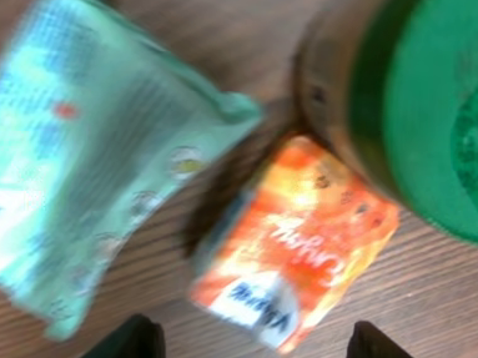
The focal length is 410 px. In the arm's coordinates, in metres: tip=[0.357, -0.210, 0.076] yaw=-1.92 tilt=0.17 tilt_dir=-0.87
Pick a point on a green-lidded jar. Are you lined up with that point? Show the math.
Green-lidded jar: pixel (473, 85)
Where the gripper would land: (237, 242)
Offset right in the picture: about 0.043 m
Offset up in the picture: about 0.058 m
Picture right, in the arm's axes = (cos(yaw), sin(yaw)) = (cos(-1.92), sin(-1.92)) = (-0.342, -0.940)
Picture up, in the arm's axes = (-sin(yaw), cos(yaw)) = (0.940, -0.342)
Move = offset right * picture right + offset up * picture up = 0.043 * (-0.342, -0.940) + 0.058 * (0.940, -0.342) = (0.040, -0.060) m
Target = tip + move = (0.357, -0.210) + (0.040, -0.060) = (0.397, -0.270) m
Distance to move = sqrt(0.040^2 + (-0.060)^2) = 0.072 m
Lined up (within 0.02 m)? 0.072 >= 0.02, so no
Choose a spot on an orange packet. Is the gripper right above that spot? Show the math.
Orange packet: pixel (302, 233)
Where the gripper would land: (237, 242)
Offset right in the picture: about 0.023 m
Offset up in the picture: about 0.003 m
Picture right, in the arm's axes = (cos(yaw), sin(yaw)) = (cos(-1.92), sin(-1.92)) = (-0.342, -0.940)
Picture up, in the arm's axes = (-sin(yaw), cos(yaw)) = (0.940, -0.342)
Move = offset right * picture right + offset up * picture up = 0.023 * (-0.342, -0.940) + 0.003 * (0.940, -0.342) = (-0.005, -0.023) m
Target = tip + move = (0.357, -0.210) + (-0.005, -0.023) = (0.352, -0.233) m
Distance to move = sqrt((-0.005)^2 + (-0.023)^2) = 0.024 m
Lined up (within 0.02 m)? 0.024 >= 0.02, so no
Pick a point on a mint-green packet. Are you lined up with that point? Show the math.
Mint-green packet: pixel (99, 122)
Where the gripper would land: (237, 242)
Offset right in the picture: about -0.044 m
Offset up in the picture: about 0.045 m
Picture right, in the arm's axes = (cos(yaw), sin(yaw)) = (cos(-1.92), sin(-1.92)) = (-0.342, -0.940)
Picture up, in the arm's axes = (-sin(yaw), cos(yaw)) = (0.940, -0.342)
Move = offset right * picture right + offset up * picture up = -0.044 * (-0.342, -0.940) + 0.045 * (0.940, -0.342) = (0.057, 0.026) m
Target = tip + move = (0.357, -0.210) + (0.057, 0.026) = (0.414, -0.184) m
Distance to move = sqrt(0.057^2 + 0.026^2) = 0.063 m
Lined up (within 0.02 m)? 0.063 >= 0.02, so no
